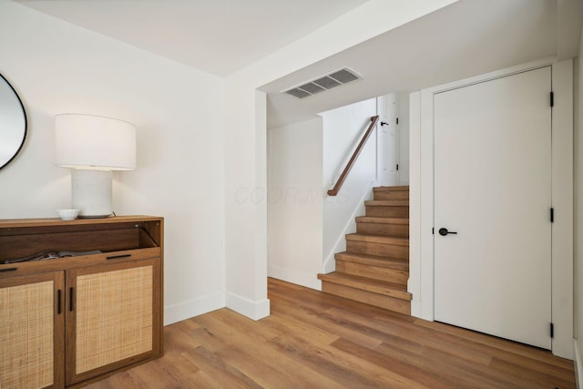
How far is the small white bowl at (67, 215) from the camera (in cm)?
174.2
